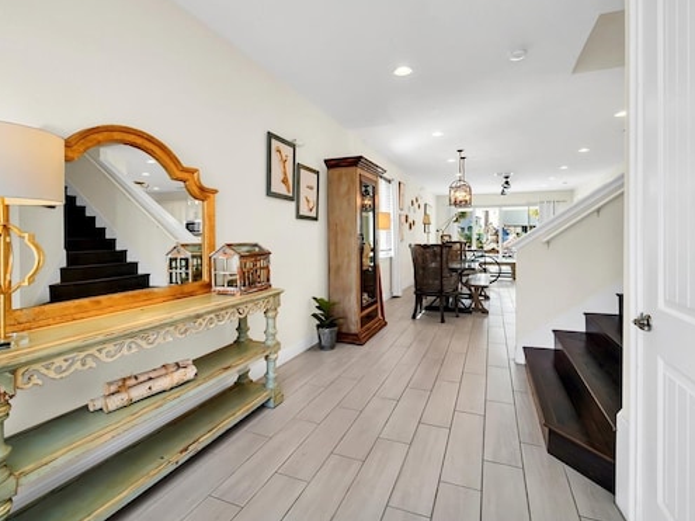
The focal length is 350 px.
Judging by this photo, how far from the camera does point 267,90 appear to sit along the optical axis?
2.92 meters

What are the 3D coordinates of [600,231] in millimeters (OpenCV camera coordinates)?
(2086, -252, 2909)

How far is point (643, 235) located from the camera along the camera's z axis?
53.9 inches

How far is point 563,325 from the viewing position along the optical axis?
3121mm

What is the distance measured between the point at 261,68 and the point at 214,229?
4.86 ft

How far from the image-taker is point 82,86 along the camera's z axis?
161cm

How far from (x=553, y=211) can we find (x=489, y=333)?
8.49 meters

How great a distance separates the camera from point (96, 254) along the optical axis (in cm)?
168

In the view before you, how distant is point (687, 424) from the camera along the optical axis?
3.63 ft

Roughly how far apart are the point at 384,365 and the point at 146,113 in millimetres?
2675

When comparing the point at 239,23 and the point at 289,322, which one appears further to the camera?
the point at 289,322

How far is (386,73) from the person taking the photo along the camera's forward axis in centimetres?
293

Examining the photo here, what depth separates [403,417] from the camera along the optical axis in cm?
234

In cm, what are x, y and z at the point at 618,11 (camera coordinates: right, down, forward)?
(176, -163, 224)

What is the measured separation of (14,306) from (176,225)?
2.89ft

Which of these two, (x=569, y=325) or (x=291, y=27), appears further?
(x=569, y=325)

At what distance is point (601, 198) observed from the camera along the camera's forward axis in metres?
2.67

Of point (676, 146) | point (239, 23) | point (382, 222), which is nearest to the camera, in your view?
point (676, 146)

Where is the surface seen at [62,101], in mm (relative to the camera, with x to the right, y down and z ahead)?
(-1292, -722, 1534)

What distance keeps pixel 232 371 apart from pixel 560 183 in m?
10.0

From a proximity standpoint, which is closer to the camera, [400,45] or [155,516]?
[155,516]

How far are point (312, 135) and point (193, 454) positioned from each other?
301 centimetres

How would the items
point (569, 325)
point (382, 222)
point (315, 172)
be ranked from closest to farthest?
point (569, 325), point (315, 172), point (382, 222)
